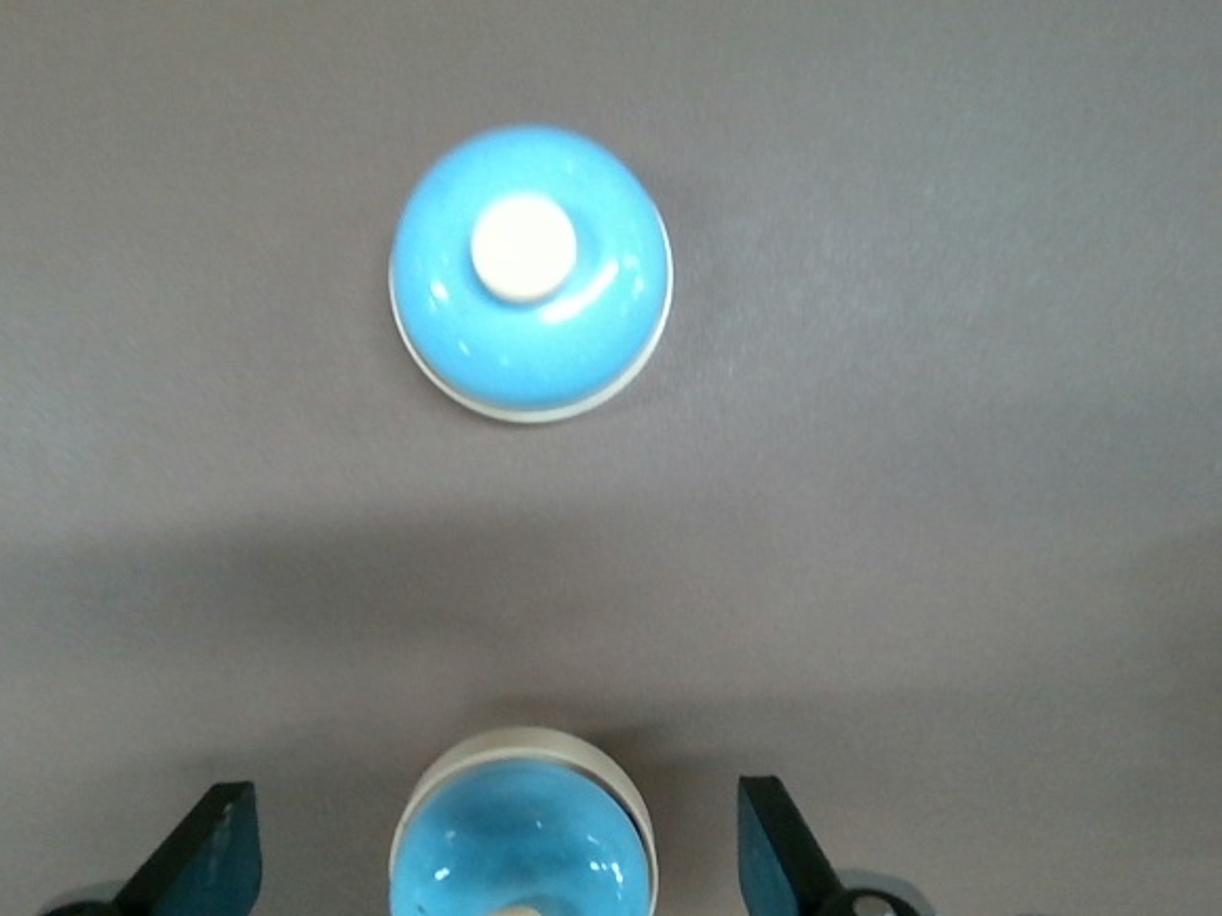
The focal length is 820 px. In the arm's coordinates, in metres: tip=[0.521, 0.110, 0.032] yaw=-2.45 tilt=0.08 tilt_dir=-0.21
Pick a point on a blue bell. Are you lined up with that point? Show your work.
Blue bell: at (522, 874)
Going straight down, the gripper lands at: (505, 764)
Error right in the image: about 0.005 m
Error up in the image: about -0.016 m
Image right, in the arm's axes = (cos(yaw), sin(yaw)) = (cos(-2.45), sin(-2.45)) = (-0.770, -0.638)
Image up, in the arm's axes = (-sin(yaw), cos(yaw)) = (0.638, -0.770)
Move = error right * image right + error up * image up = 0.005 * (-0.770, -0.638) + (-0.016) * (0.638, -0.770) = (-0.014, 0.009) m
Target = tip + move = (0.521, 0.110) + (-0.014, 0.009) = (0.507, 0.119) m
Length of the move = sqrt((-0.014)^2 + 0.009^2) = 0.017 m
Lined up (within 0.02 m)? 0.017 < 0.02, so yes
